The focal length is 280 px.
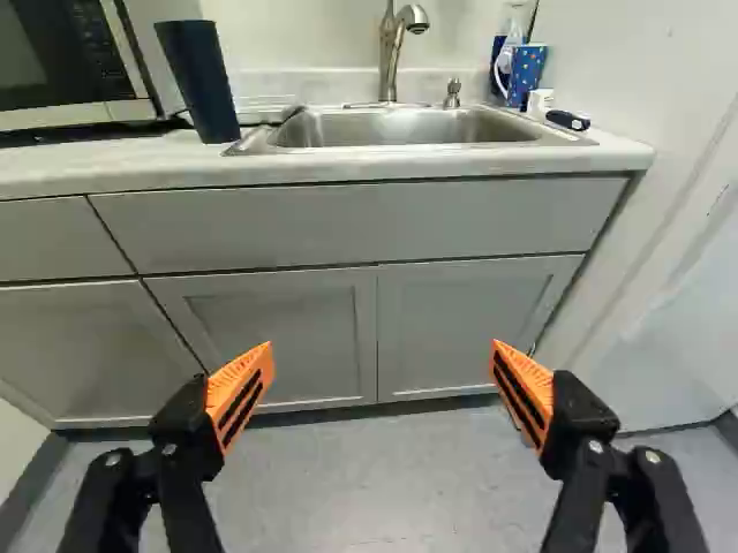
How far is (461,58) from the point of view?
850 millimetres

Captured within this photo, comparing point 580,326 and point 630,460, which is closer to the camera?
point 630,460

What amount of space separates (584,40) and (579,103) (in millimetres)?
131

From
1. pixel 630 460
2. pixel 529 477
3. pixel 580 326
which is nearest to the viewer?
pixel 630 460

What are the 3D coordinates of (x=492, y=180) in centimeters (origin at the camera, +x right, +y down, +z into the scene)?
(19.5, -18.5, 47.1)

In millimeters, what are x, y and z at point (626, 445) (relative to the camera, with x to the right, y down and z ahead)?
(767, 487, 833)

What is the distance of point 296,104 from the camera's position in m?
0.825

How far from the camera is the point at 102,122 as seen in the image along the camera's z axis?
1.710ft

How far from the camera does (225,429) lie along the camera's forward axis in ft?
0.417

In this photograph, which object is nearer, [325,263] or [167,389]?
[325,263]

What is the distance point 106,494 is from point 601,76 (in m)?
0.898

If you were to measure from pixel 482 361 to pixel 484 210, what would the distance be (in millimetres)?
502

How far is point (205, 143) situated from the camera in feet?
1.662

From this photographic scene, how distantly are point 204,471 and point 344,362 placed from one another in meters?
0.637

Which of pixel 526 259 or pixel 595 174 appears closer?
pixel 595 174

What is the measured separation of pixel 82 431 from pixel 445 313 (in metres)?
1.252

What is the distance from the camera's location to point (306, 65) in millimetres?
825

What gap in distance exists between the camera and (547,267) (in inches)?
24.28

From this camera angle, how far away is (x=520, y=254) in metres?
0.579

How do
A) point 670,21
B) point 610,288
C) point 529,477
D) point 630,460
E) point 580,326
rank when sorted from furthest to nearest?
1. point 529,477
2. point 580,326
3. point 610,288
4. point 670,21
5. point 630,460

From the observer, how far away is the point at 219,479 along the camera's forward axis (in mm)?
806

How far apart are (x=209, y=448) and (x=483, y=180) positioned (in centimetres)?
50.2

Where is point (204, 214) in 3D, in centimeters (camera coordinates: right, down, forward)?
(-29.0, -12.2, 45.7)
